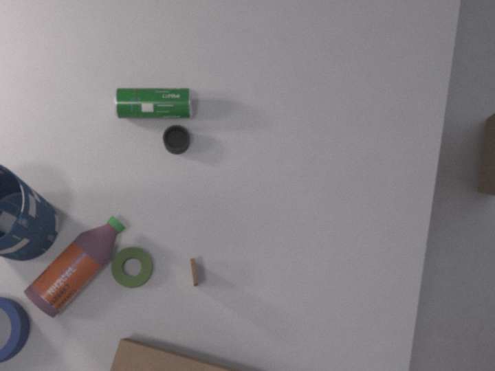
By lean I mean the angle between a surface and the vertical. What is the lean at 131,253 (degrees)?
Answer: 90
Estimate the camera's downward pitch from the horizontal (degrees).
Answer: 75
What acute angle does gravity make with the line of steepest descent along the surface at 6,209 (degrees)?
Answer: 90
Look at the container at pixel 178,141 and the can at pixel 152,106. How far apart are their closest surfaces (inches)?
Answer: 0.6
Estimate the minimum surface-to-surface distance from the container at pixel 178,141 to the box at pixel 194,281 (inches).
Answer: 7.6
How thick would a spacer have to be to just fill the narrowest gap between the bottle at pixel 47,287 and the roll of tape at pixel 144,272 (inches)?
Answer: 0.2
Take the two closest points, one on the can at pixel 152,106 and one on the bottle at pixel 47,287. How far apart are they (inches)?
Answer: 6.9
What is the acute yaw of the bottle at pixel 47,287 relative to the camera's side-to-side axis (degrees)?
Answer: 49
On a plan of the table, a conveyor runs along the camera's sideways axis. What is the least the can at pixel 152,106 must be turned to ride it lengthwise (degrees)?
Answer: 2
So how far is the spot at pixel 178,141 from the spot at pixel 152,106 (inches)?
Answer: 3.0
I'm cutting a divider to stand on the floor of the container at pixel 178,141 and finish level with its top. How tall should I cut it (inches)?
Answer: 0.8
